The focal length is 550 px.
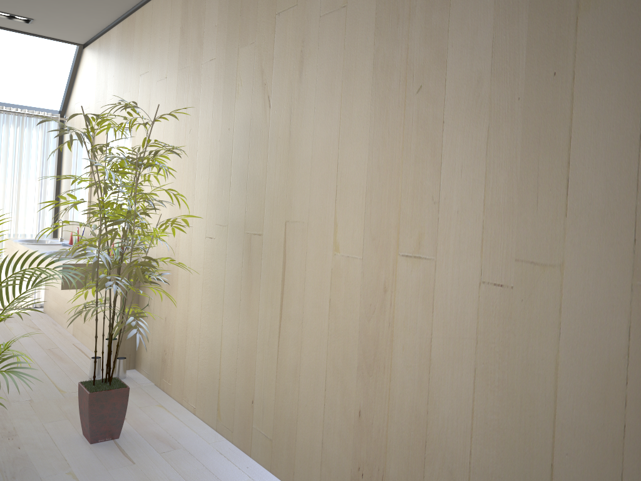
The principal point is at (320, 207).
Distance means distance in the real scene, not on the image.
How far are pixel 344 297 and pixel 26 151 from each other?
4877 mm

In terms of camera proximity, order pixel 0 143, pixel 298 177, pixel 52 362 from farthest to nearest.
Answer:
pixel 0 143
pixel 52 362
pixel 298 177

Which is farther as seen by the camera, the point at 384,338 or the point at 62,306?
the point at 62,306

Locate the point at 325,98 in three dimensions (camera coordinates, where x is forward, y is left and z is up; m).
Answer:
(2.39, -0.02, 0.47)

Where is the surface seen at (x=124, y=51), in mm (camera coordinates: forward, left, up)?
(4573, 1620, 1288)

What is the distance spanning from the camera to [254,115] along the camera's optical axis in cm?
285

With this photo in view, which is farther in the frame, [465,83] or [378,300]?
[378,300]

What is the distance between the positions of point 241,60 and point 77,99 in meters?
3.42

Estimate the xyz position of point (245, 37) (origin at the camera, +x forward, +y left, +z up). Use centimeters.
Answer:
(297, 40, 91)

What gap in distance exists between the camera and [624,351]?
137cm

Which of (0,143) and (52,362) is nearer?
(52,362)

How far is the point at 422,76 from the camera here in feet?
6.40

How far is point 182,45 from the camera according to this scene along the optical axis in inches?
143

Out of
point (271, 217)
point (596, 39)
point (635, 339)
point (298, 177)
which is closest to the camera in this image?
point (635, 339)

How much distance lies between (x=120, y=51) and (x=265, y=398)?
3313 millimetres

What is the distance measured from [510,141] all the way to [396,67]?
0.58 meters

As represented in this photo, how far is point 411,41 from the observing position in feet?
6.56

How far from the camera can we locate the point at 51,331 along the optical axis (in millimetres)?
4999

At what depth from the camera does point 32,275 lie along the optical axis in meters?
2.48

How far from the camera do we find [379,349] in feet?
6.73

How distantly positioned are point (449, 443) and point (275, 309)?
1081 millimetres

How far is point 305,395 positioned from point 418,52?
4.88 feet

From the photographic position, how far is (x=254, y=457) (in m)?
2.69
